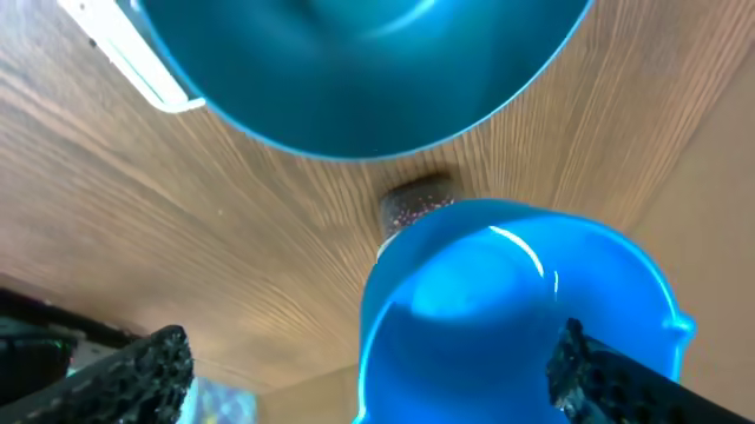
The distance from the fingertips to the bright blue bowl located at x=347, y=78 is 16 cm.
